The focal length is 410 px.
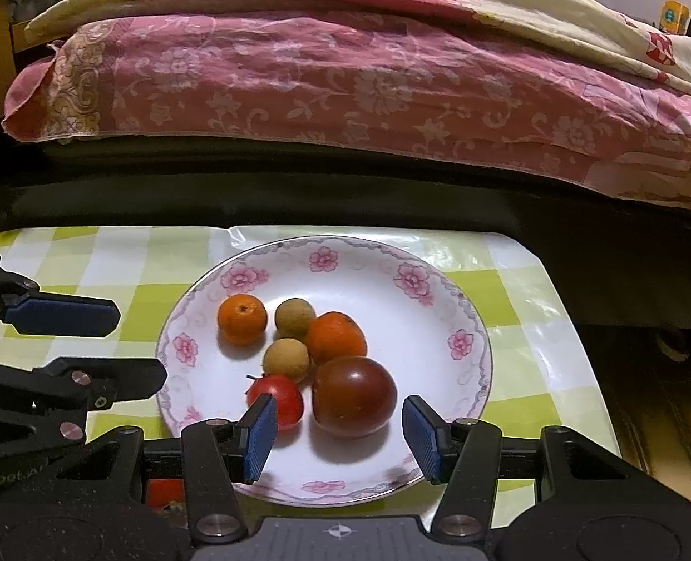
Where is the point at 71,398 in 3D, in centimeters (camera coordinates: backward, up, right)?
(-10.2, -3.5, -8.4)

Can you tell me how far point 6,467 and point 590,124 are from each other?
391mm

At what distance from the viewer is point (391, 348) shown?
0.241 metres

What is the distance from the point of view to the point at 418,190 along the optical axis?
0.314 metres

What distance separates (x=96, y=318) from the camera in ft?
0.509

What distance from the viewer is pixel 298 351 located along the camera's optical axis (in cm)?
21.3

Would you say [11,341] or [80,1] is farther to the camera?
[80,1]

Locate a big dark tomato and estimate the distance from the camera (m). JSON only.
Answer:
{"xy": [354, 396], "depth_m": 0.179}

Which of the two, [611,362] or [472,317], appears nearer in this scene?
[472,317]

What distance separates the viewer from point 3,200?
308 mm

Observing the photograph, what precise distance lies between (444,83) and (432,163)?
65 millimetres

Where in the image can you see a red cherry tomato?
(278,399)

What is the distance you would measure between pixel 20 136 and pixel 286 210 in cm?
27.5

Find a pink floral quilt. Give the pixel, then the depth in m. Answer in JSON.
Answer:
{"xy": [367, 79], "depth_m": 0.276}

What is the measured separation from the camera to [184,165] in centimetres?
31.5

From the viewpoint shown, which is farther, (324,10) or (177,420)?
(324,10)

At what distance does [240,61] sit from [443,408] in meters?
0.277

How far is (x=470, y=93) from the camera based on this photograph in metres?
0.278

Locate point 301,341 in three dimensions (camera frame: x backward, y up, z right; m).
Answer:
(-0.238, -0.036, -0.026)

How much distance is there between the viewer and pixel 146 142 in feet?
1.024
